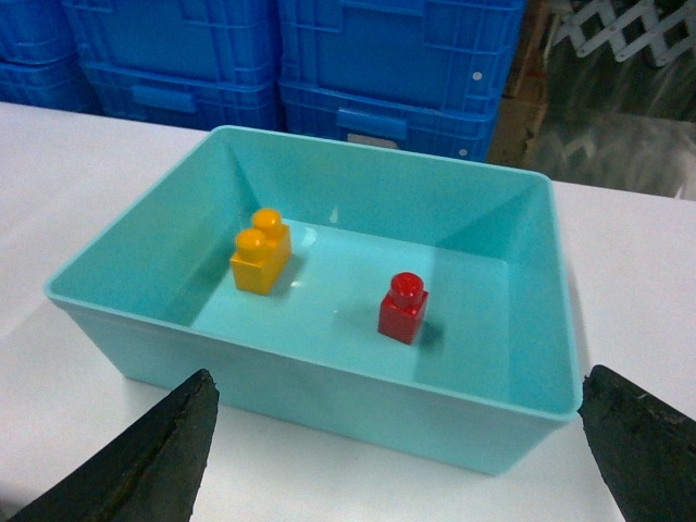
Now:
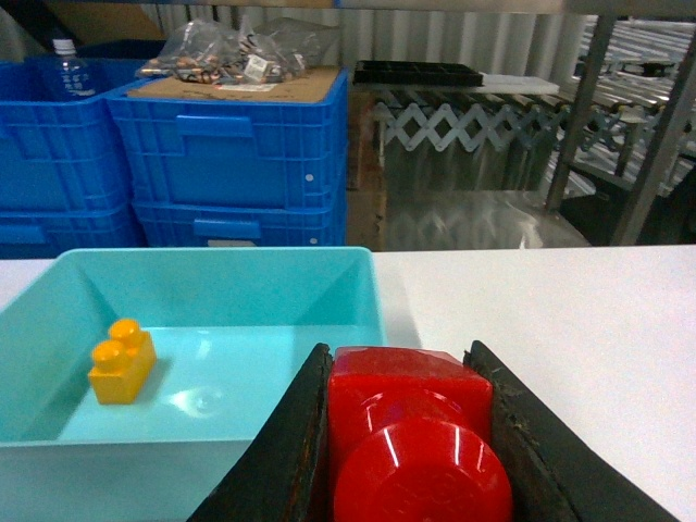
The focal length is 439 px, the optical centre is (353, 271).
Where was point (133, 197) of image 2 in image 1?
[280, 74]
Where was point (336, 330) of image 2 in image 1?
[484, 262]
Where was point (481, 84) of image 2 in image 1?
out of view
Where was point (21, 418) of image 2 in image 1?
[169, 287]
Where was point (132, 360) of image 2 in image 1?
[270, 252]
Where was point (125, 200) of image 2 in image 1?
[272, 77]
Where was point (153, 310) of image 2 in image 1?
[293, 202]
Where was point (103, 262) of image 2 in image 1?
[252, 143]
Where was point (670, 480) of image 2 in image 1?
out of view
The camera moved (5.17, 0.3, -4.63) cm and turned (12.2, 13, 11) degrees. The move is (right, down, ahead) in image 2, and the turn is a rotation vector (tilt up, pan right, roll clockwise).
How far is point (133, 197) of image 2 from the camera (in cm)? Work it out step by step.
Same point in image 1: (280, 74)
Lens distortion: small
Without the rotation = (280, 74) rotated by (-12.2, -13, -11) degrees = (152, 194)
Shift in x = 152 - 133 = 19 px
Pixels from centre = 152 - 353 = -201 px
Depth = (focal length * move right - pixels from centre * move ahead) / shift = (439 * 5.17 - (-201) * (-4.63)) / 19 = (2269.63 - 930.63) / 19 = 1339 / 19 = 70.5 cm
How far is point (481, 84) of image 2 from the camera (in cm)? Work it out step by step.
Same point in image 1: out of view, so can't triangulate
Depth: about 157.9 cm
